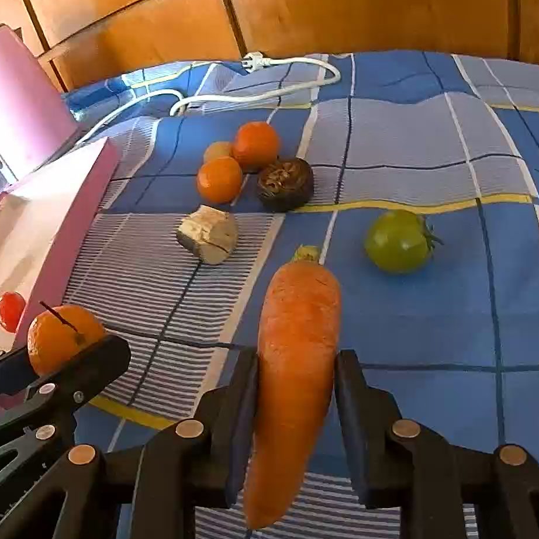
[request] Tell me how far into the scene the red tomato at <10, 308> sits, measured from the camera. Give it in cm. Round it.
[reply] Estimated at 19 cm.
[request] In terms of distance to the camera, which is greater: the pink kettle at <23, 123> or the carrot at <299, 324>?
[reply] The pink kettle lies farther out.
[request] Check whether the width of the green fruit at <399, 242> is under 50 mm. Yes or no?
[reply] Yes
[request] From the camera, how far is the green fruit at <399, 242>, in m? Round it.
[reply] Close to 0.17 m.
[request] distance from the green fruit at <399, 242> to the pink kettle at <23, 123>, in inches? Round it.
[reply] About 19 in.
